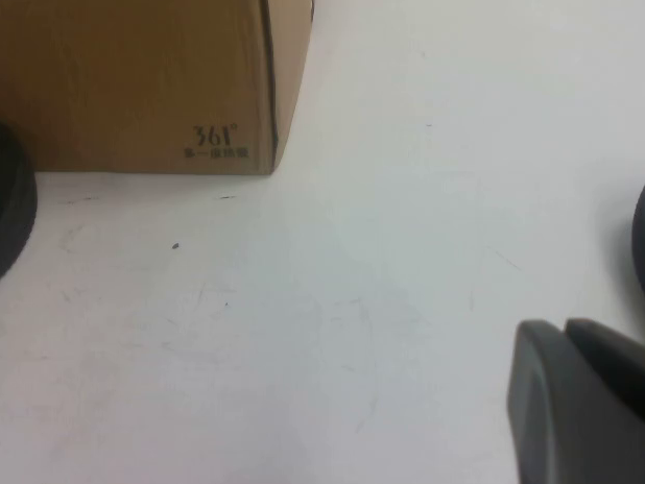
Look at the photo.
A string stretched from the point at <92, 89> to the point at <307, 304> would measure 16.9 centimeters.
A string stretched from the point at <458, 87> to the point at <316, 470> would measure 30.4 centimeters.
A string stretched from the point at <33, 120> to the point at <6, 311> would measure 12.1 centimeters.
